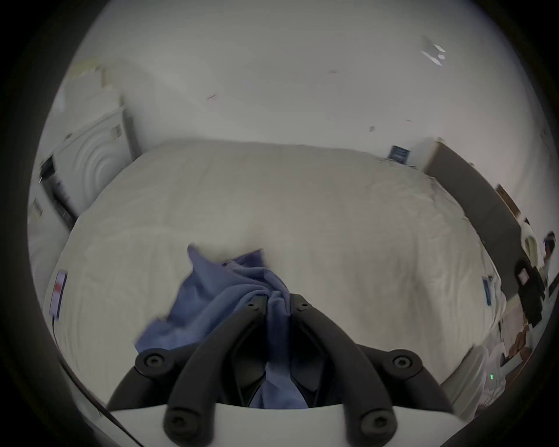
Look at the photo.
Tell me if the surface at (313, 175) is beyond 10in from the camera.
yes
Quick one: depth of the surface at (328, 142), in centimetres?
around 92.4cm
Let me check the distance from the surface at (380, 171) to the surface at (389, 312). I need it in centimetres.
around 73.7cm
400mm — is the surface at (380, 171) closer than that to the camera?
no
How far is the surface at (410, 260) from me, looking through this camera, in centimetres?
around 39.1cm
